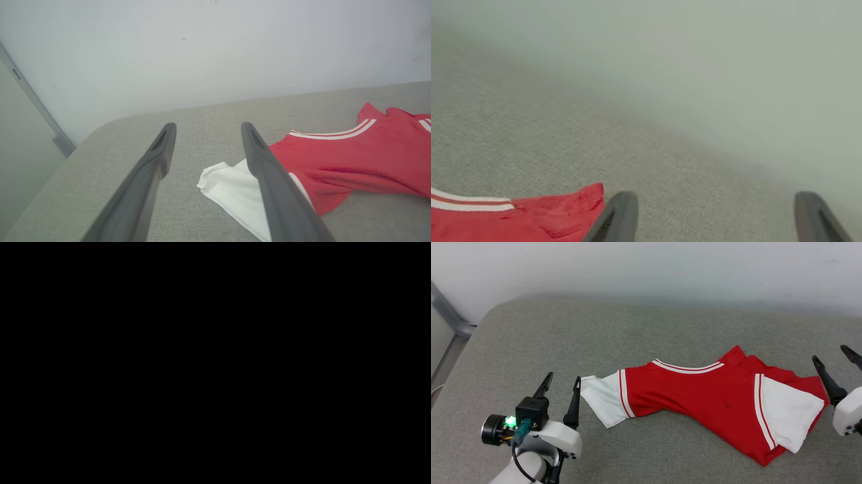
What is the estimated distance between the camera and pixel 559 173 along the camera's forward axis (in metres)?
0.354

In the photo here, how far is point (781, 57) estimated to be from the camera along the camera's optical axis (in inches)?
19.55

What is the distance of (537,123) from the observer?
411mm

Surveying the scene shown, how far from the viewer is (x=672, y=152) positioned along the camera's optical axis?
0.422 metres

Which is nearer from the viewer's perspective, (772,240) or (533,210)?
(533,210)

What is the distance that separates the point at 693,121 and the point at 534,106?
0.247 meters

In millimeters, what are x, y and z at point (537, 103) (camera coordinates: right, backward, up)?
(-112, -444, 17)

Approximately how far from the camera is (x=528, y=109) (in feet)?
1.404

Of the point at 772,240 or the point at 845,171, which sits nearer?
the point at 772,240

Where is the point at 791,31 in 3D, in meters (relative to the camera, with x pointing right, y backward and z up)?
(0.175, -0.477, 0.108)

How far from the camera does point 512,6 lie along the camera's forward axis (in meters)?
0.666

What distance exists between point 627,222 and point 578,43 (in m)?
0.565

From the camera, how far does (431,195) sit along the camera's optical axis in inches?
12.03

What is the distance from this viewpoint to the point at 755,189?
15.66 inches

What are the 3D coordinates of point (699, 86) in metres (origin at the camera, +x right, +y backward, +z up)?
(0.076, -0.570, 0.049)

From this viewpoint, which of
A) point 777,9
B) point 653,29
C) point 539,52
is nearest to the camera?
point 777,9

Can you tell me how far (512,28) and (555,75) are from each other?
94 millimetres

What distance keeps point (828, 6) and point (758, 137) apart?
0.642ft

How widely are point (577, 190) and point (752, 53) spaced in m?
0.297

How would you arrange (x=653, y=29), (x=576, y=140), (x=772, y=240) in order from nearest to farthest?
(x=772, y=240) < (x=576, y=140) < (x=653, y=29)

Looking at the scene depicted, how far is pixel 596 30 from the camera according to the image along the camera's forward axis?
0.613 m
